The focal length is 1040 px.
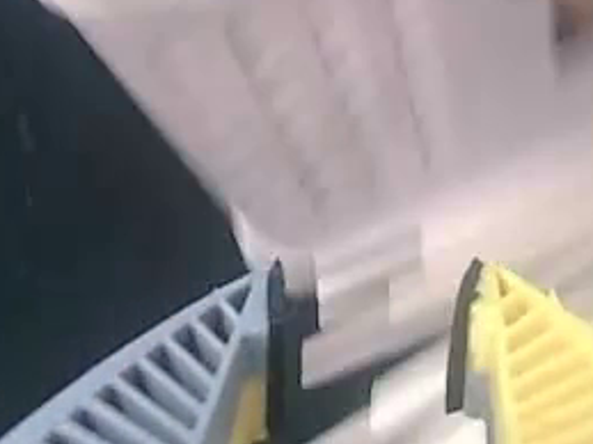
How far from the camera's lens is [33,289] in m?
0.345

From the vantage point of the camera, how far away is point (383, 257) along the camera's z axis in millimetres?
324

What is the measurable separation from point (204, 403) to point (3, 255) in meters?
0.261

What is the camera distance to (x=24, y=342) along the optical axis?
0.338 m

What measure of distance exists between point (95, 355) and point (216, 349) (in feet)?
0.732

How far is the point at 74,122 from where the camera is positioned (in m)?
0.370

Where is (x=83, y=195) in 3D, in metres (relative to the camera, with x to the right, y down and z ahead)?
(-0.071, -0.009, 0.355)

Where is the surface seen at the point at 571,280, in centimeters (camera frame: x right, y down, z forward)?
(8.3, 1.8, 31.3)

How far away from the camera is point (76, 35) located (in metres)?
0.389

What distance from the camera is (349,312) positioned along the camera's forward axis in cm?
31.8

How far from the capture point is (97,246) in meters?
0.346

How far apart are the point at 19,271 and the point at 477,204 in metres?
0.149

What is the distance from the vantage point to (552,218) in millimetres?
323

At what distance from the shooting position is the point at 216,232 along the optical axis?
339 mm

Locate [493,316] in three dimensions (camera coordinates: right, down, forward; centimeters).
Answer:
(2.3, 1.1, 12.0)
